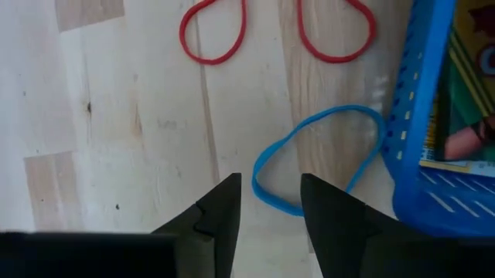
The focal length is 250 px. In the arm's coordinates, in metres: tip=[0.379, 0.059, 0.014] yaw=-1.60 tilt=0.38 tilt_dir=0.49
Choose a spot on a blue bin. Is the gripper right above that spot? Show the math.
Blue bin: at (444, 199)
Where the gripper would land: (276, 173)
Gap right in the image ≈ 0.059 m
Gap up in the image ≈ 0.000 m
Image right, in the arm's axes = (cos(yaw), sin(yaw)) = (cos(-1.60), sin(-1.60)) = (-0.029, -1.000)
Image up, in the arm's axes = (-sin(yaw), cos(yaw)) = (1.000, -0.029)
Move = gap right × image right + gap up × image up = 0.059 × (-0.029, -1.000) + 0.000 × (1.000, -0.029) = (-0.002, -0.059) m
New position = tip + move = (0.379, 0.059) + (-0.002, -0.059) = (0.377, 0.000) m
Distance to move = √((-0.002)² + (-0.059)²) = 0.059 m
Lined up (within 0.02 m)? 0.059 ≥ 0.02, so no
